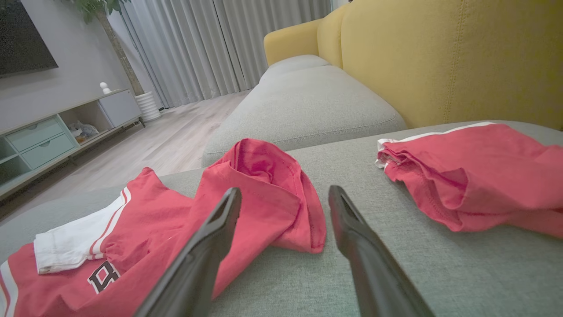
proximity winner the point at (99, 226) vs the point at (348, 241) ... point at (348, 241)
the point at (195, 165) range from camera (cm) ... 138.5
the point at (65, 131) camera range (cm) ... 181.8
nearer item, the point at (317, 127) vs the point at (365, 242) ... point at (365, 242)
